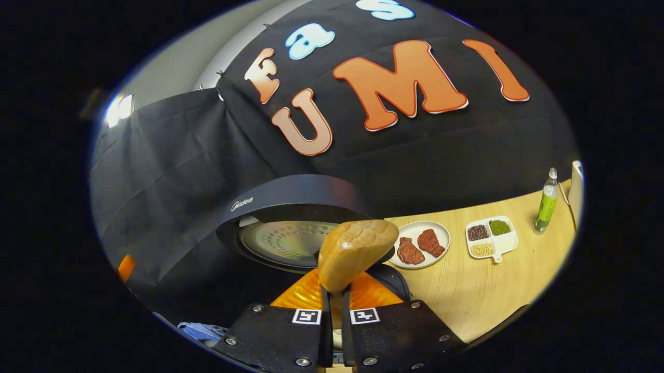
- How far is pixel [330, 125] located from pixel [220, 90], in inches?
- 33in
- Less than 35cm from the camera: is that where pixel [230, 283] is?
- No
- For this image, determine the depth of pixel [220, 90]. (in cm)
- 69cm
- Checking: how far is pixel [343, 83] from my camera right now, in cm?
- 46cm
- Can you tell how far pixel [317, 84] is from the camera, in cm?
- 50cm
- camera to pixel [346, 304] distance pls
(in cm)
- 8cm
